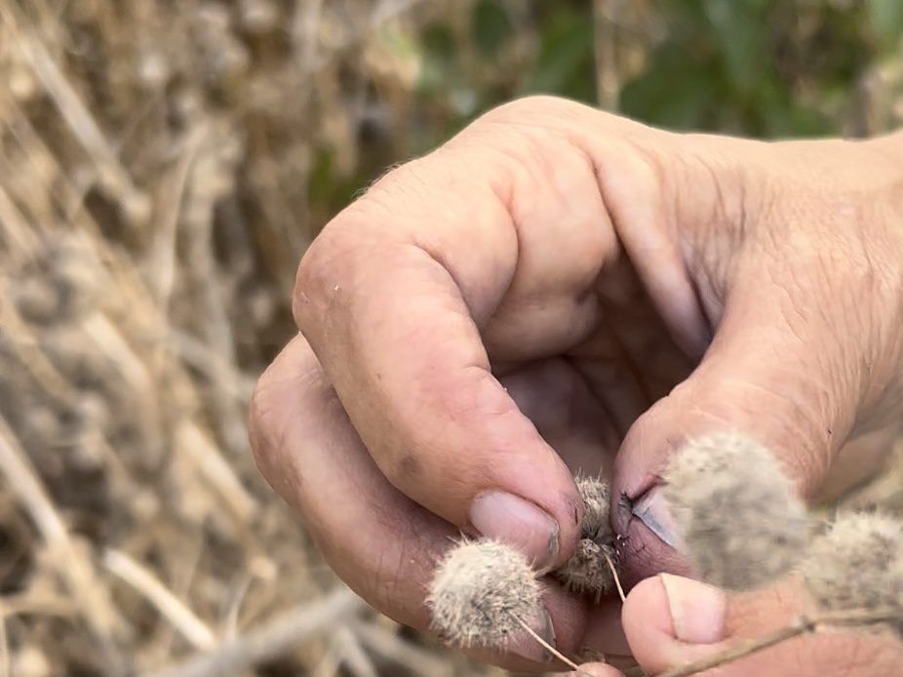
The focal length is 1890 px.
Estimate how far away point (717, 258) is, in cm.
34.8
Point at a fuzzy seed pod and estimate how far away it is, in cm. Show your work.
Pixel: (736, 511)
Edge pixels: (697, 437), (771, 584)
Apparent size = √((771 - 697)² + (584 - 437)²) = 165 px
Real size ≈ 2.2 cm
Depth = focal length × real size / apparent size = 1890 × 2.2 / 165 = 25.2 cm
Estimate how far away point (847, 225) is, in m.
0.35
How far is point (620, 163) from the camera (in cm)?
34.4
